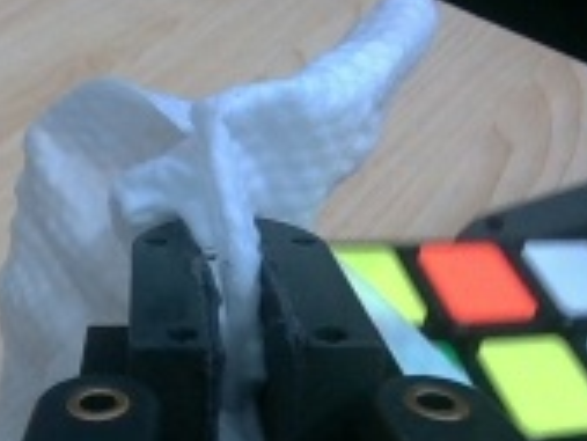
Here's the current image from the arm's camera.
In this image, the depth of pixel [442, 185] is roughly 32 centimetres.
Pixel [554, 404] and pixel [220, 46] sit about 27 centimetres from each other.
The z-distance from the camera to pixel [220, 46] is 36 centimetres.
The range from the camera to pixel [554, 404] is 13 centimetres.
